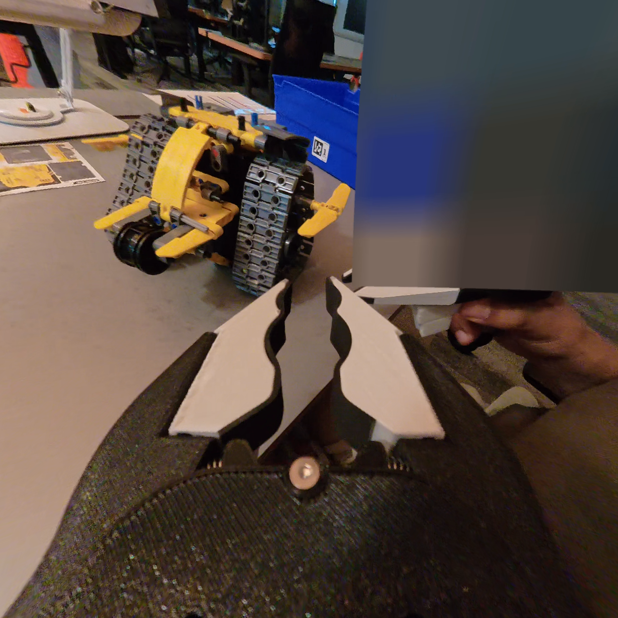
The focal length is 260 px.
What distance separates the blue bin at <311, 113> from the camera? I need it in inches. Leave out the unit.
17.5
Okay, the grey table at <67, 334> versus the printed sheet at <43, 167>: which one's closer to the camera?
grey table
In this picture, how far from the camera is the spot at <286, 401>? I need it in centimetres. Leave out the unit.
18.5
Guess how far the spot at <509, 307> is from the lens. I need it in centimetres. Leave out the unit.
18.5
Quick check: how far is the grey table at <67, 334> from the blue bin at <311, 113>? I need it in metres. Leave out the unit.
0.473
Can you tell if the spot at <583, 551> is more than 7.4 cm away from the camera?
yes
